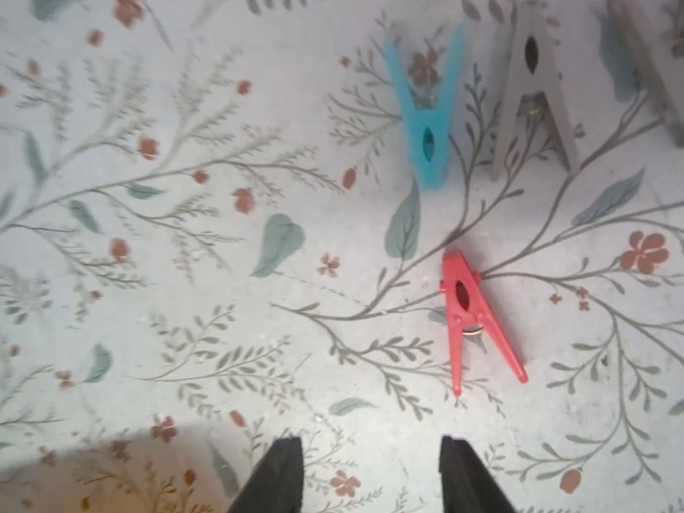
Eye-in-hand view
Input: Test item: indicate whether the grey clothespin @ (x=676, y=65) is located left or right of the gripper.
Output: Right.
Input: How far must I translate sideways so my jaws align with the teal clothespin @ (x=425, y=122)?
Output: Right 2.0 cm.
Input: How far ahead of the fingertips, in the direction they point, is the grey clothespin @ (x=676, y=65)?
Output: Approximately 7.3 cm.
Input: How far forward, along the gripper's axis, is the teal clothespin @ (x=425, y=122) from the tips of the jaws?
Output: Approximately 8.6 cm.
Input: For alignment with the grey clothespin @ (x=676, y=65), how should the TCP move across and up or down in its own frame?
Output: Right 9.8 cm, up 8.1 cm.
